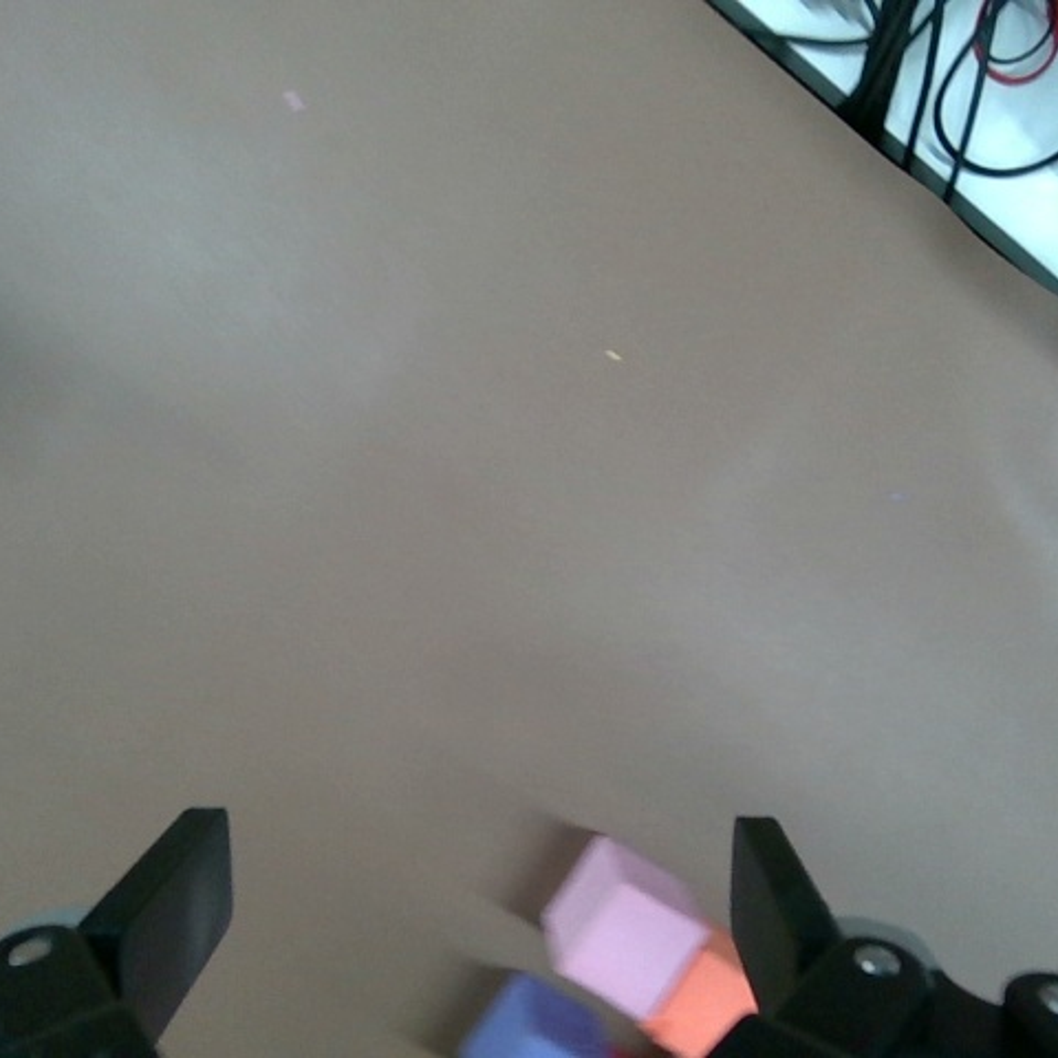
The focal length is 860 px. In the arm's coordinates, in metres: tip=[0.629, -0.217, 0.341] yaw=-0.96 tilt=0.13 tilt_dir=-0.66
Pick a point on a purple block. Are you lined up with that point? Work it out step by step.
Purple block: at (624, 926)
Going straight down, the gripper lands at: (446, 617)
Offset right in the picture: about 0.092 m
Offset up in the picture: about -0.166 m
Picture right, in the arm's axes = (cos(yaw), sin(yaw)) = (cos(-0.96), sin(-0.96)) = (0.574, -0.819)
Picture up, in the arm's axes = (-sin(yaw), cos(yaw)) = (0.819, 0.574)
Move = offset right * picture right + offset up * picture up = 0.092 * (0.574, -0.819) + (-0.166) * (0.819, 0.574) = (-0.083, -0.171) m
Goal = tip + move = (0.629, -0.217) + (-0.083, -0.171) = (0.546, -0.388) m
Length of the move = sqrt((-0.083)^2 + (-0.171)^2) = 0.190 m
Lined up (within 0.02 m)? 0.190 >= 0.02, so no
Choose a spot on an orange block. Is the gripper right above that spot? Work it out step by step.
Orange block: at (713, 997)
Going straight down, the gripper lands at: (446, 617)
Offset right in the picture: about 0.142 m
Offset up in the picture: about -0.212 m
Picture right, in the arm's axes = (cos(yaw), sin(yaw)) = (cos(-0.96), sin(-0.96)) = (0.574, -0.819)
Picture up, in the arm's axes = (-sin(yaw), cos(yaw)) = (0.819, 0.574)
Move = offset right * picture right + offset up * picture up = 0.142 * (0.574, -0.819) + (-0.212) * (0.819, 0.574) = (-0.092, -0.238) m
Goal = tip + move = (0.629, -0.217) + (-0.092, -0.238) = (0.537, -0.455) m
Length of the move = sqrt((-0.092)^2 + (-0.238)^2) = 0.255 m
Lined up (within 0.02 m)? 0.255 >= 0.02, so no
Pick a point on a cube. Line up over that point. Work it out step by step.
Cube: at (532, 1019)
Going straight down, the gripper lands at: (446, 617)
Offset right in the picture: about 0.042 m
Offset up in the picture: about -0.226 m
Picture right, in the arm's axes = (cos(yaw), sin(yaw)) = (cos(-0.96), sin(-0.96)) = (0.574, -0.819)
Picture up, in the arm's axes = (-sin(yaw), cos(yaw)) = (0.819, 0.574)
Move = offset right * picture right + offset up * picture up = 0.042 * (0.574, -0.819) + (-0.226) * (0.819, 0.574) = (-0.161, -0.164) m
Goal = tip + move = (0.629, -0.217) + (-0.161, -0.164) = (0.468, -0.381) m
Length of the move = sqrt((-0.161)^2 + (-0.164)^2) = 0.230 m
Lined up before moving (within 0.02 m)? 0.230 >= 0.02, so no
